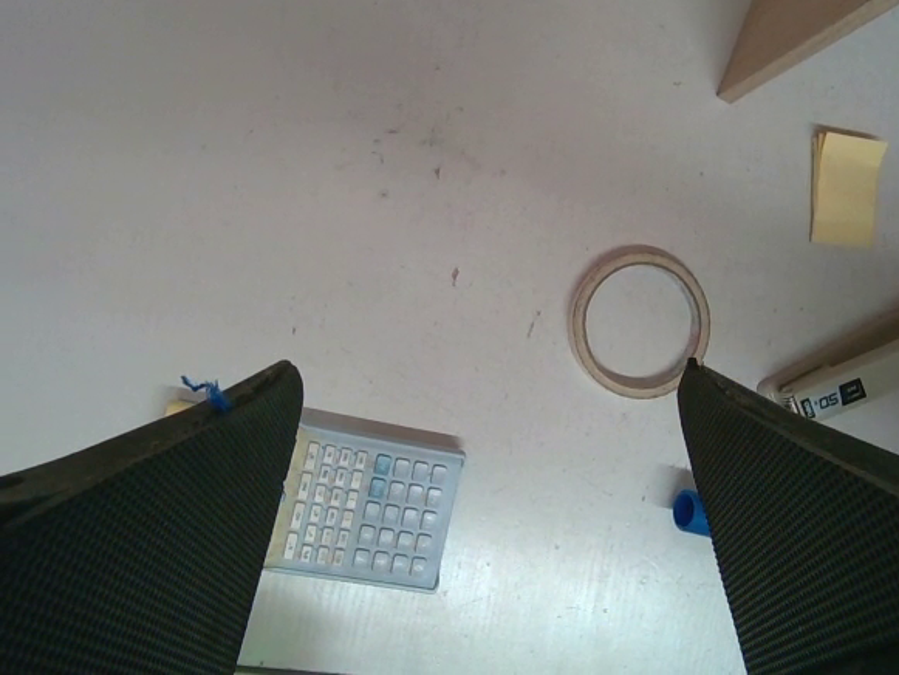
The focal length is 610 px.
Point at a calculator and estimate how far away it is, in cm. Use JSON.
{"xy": [365, 508], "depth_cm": 33.6}
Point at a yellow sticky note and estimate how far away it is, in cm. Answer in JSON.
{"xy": [847, 160], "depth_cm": 41.9}
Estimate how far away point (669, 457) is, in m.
0.389
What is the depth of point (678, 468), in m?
0.390
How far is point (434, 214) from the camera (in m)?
0.362
